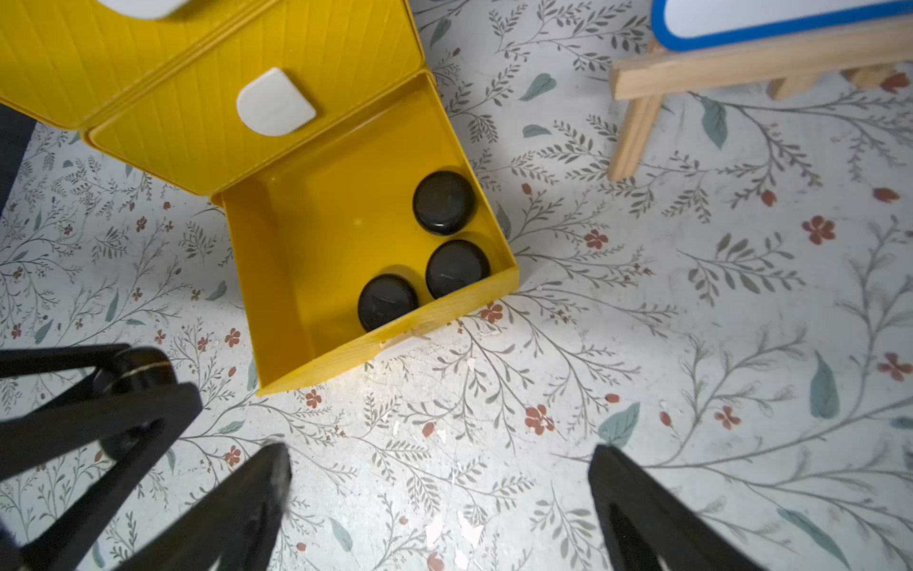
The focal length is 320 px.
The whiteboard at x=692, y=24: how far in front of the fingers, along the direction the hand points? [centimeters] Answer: Around 13.2 cm
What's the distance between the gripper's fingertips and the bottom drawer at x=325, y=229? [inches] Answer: Around 9.8 in
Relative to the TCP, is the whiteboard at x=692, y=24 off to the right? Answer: Yep
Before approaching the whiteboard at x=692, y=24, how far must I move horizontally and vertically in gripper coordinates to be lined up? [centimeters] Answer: Right: 12.2 cm, up: 12.2 cm
